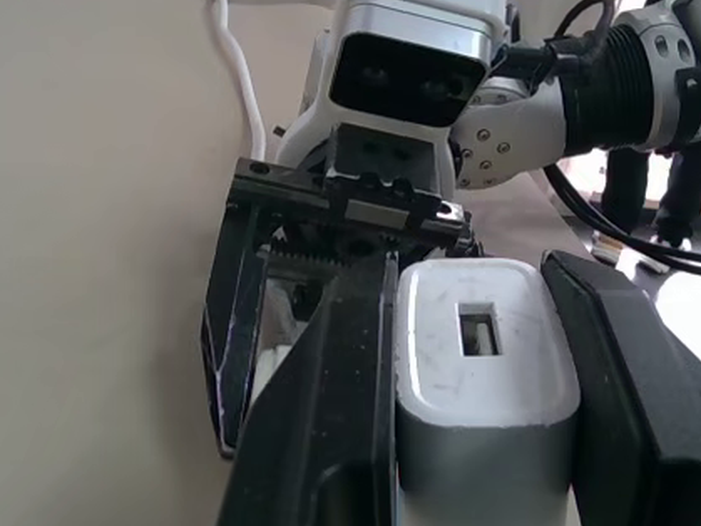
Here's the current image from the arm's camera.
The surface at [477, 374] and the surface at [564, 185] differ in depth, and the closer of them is the surface at [477, 374].
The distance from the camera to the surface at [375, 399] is 6.7 cm.
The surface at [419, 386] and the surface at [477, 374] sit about 0.7 cm from each other.
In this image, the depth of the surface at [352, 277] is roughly 9.3 cm.
